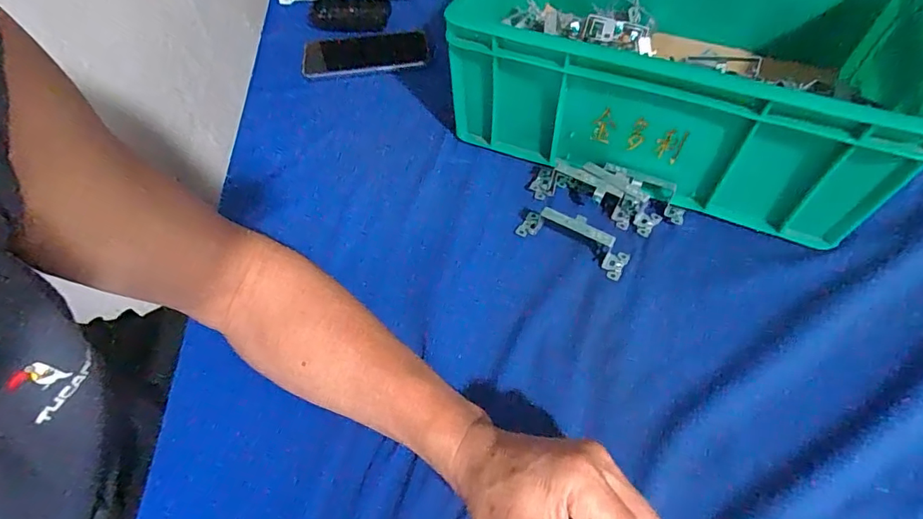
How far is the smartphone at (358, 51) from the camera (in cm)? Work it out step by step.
Edge pixels: (302, 62), (430, 49)
Real size across the view ≈ 17.0 cm
Size in the image = sqrt((430 - 302)^2 + (62 - 49)^2) = 129 px
Focal length ≈ 470 px
Depth = focal length * real size / size in the image = 470 * 17.0 / 129 = 61.9 cm
